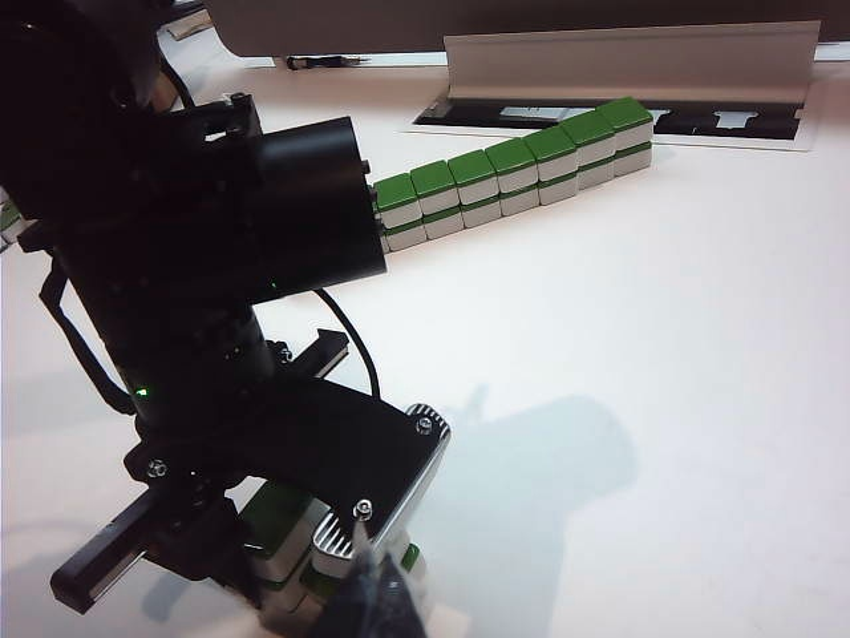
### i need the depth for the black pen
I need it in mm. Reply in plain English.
Approximately 884 millimetres.

